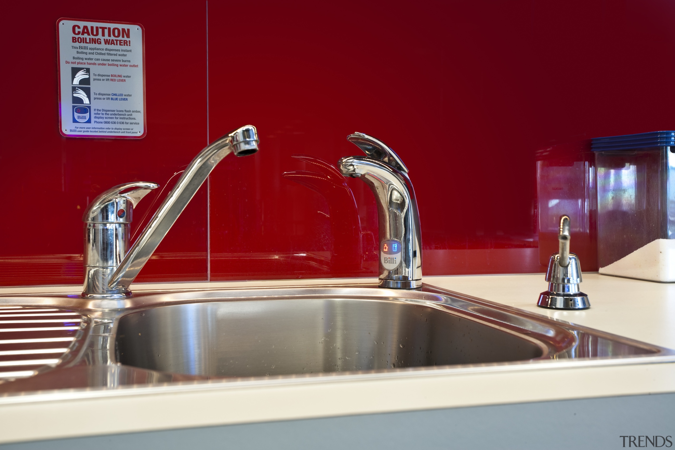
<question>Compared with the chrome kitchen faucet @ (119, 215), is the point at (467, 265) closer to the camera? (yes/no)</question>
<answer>no</answer>
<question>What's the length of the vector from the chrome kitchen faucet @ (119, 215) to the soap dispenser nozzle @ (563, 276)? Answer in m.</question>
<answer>~0.512 m</answer>
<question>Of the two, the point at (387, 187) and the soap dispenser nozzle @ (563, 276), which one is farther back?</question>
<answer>The point at (387, 187) is the farther one.</answer>
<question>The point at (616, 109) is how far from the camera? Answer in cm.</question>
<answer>That's 116.5 cm.</answer>
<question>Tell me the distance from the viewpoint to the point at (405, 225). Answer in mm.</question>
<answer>Approximately 969 mm.</answer>
